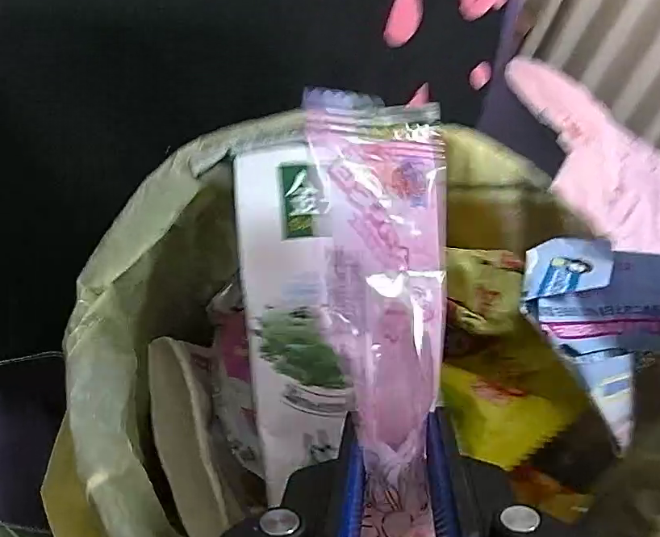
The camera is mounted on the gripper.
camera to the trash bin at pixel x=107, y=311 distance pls 13.1 cm.
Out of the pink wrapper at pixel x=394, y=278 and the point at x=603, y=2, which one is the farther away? The point at x=603, y=2.
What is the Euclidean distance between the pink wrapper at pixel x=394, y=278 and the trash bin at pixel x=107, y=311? 8.1 cm.
